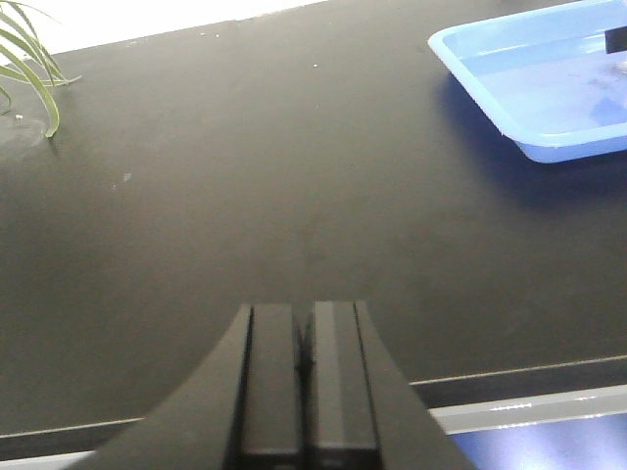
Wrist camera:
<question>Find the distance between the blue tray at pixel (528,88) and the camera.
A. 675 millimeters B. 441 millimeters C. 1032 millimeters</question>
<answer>B.</answer>
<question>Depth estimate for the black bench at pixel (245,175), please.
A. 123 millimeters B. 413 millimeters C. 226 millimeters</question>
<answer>B.</answer>
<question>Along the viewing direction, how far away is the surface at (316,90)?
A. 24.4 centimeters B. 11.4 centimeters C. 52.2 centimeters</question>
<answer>C.</answer>
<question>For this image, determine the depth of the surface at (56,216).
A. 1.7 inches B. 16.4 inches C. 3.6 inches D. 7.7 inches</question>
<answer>B.</answer>
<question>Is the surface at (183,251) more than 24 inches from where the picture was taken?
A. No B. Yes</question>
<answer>A.</answer>
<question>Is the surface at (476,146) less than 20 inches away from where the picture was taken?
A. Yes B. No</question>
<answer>A.</answer>
